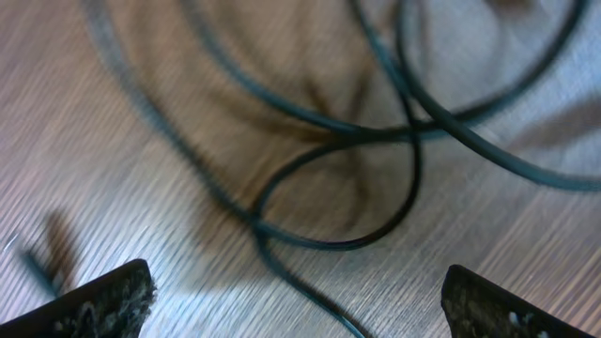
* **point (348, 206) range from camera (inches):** 5
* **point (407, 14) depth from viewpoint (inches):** 4
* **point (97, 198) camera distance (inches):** 5
